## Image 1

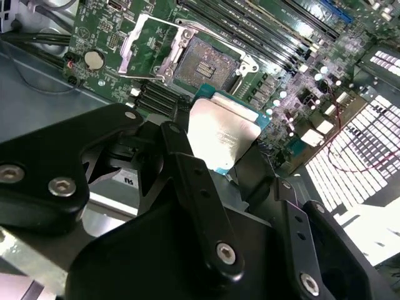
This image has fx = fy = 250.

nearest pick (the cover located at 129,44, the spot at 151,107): The cover located at 129,44.
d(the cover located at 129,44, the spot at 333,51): 212 mm.
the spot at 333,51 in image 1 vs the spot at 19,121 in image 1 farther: The spot at 333,51 in image 1.
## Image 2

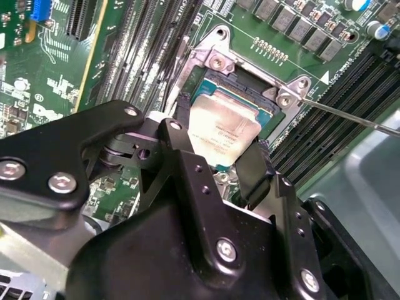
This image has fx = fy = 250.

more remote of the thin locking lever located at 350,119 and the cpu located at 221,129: The cpu.
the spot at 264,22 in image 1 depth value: 249 mm.
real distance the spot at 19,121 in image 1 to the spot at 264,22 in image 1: 249 mm.
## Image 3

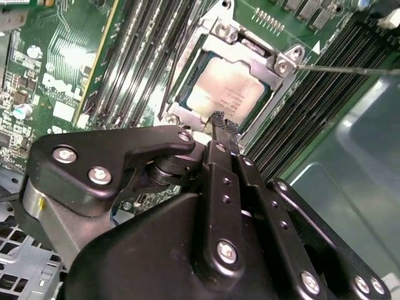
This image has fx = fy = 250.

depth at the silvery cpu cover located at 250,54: 156 mm.
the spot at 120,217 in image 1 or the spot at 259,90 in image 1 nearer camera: The spot at 120,217 in image 1.
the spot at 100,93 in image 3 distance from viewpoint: 167 mm.
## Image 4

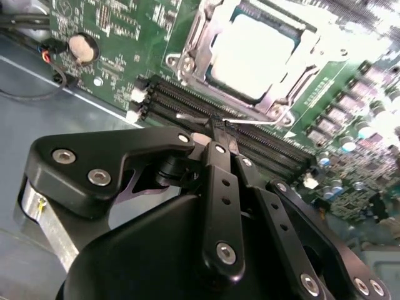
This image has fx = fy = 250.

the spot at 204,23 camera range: 150 mm.
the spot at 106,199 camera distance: 67 mm.
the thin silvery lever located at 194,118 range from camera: 198 mm.
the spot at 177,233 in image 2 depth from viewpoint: 68 mm.
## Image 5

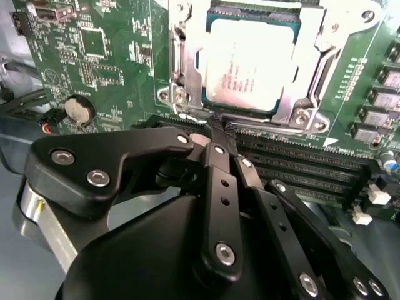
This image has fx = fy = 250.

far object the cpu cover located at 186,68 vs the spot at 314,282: The cpu cover located at 186,68.
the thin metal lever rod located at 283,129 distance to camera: 144 mm.
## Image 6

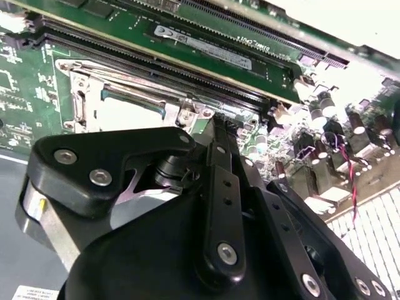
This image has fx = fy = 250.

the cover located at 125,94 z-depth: 157 mm.
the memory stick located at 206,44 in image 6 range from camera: 117 mm.
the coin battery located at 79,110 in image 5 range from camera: 175 mm.
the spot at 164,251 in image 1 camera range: 63 mm.
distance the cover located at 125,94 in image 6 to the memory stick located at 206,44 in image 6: 66 mm.
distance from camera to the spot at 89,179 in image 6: 70 mm.
